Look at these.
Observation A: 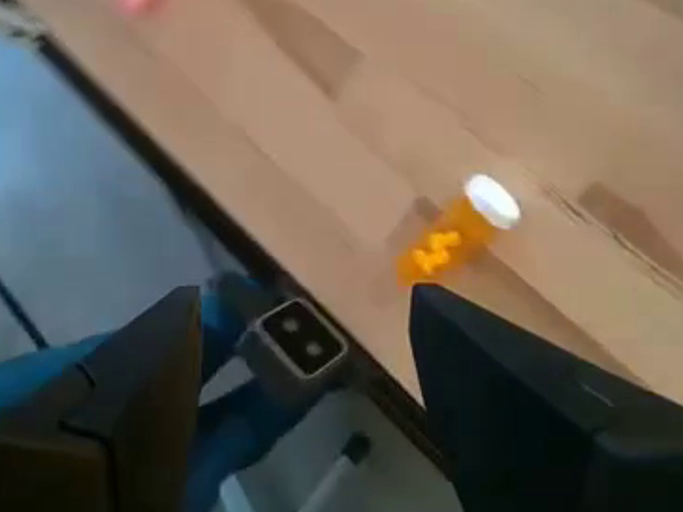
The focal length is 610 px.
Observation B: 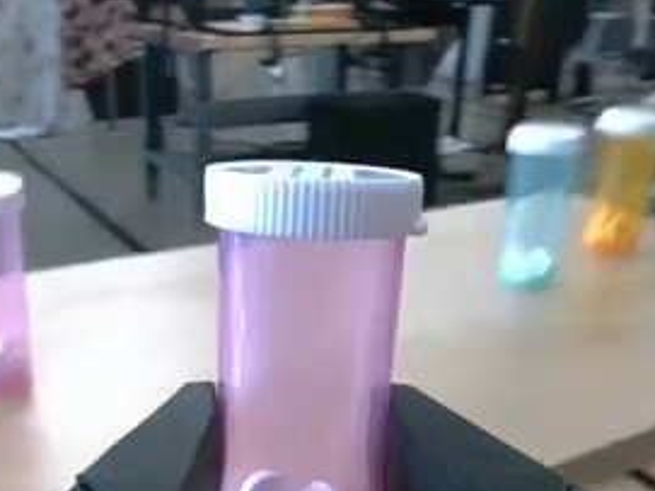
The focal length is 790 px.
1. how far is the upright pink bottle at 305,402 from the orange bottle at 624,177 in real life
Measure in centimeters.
30.0
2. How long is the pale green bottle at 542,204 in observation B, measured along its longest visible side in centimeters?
6.5
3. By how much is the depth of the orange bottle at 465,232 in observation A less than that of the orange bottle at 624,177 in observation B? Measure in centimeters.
4.9
